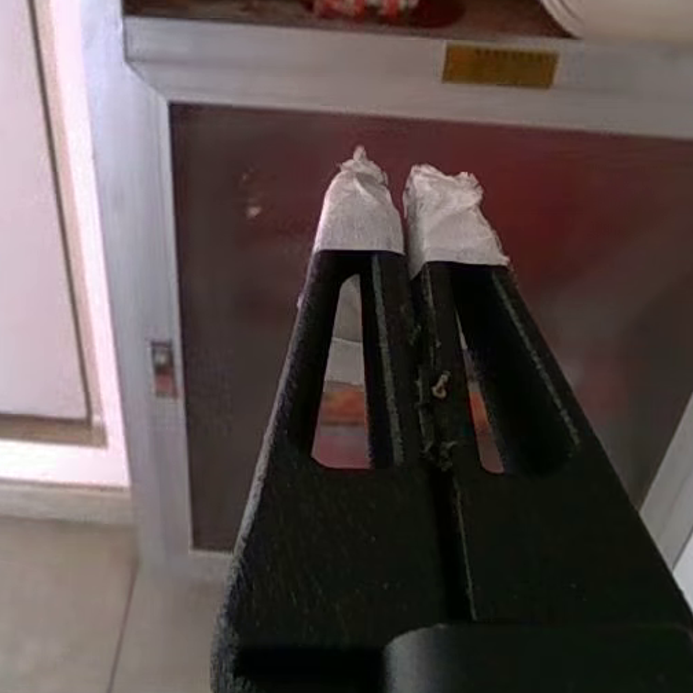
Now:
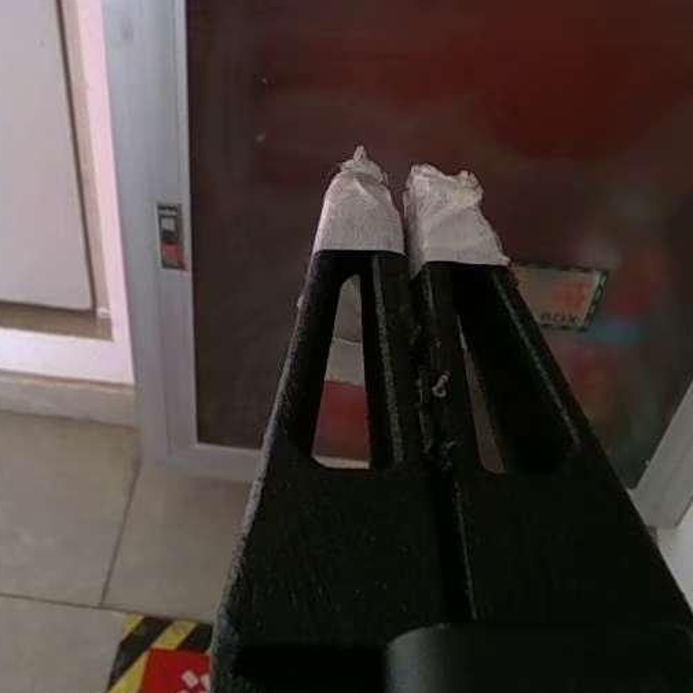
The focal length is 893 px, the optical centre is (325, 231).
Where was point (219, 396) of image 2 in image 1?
[212, 503]
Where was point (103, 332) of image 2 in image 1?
[99, 439]
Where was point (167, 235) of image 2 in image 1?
[160, 368]
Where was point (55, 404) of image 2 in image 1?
[53, 509]
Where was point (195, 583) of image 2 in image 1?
[195, 685]
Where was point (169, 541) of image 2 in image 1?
[168, 642]
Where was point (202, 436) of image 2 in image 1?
[197, 543]
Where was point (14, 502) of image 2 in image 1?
[16, 609]
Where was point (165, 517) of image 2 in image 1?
[163, 619]
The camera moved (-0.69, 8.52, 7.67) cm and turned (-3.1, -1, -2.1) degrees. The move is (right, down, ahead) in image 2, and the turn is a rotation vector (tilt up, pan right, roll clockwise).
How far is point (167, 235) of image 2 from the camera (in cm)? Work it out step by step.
In image 1: (160, 368)
Lens distortion: small
Without the rotation = (160, 368) rotated by (3.1, 1, 2.1) degrees = (173, 313)
Disparity in y = 313 - 235 = 78 px
Pixels from centre = 313 - 231 = 82 px
Depth = (focal length * move down - pixels from centre * move ahead) / disparity = (893 * 8.52 - 82 * 7.67) / 78 = (7608.36 - 628.94) / 78 = 6979.42 / 78 = 89.5 cm
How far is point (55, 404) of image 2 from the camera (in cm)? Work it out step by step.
In image 1: (53, 509)
Lens distortion: small
Without the rotation = (53, 509) rotated by (3.1, 1, 2.1) degrees = (65, 446)
Disparity in y = 446 - 404 = 42 px
Pixels from centre = 446 - 231 = 215 px
Depth = (focal length * move down - pixels from centre * move ahead) / disparity = (893 * 8.52 - 215 * 7.67) / 42 = (7608.36 - 1649.05) / 42 = 5959.31 / 42 = 141.9 cm
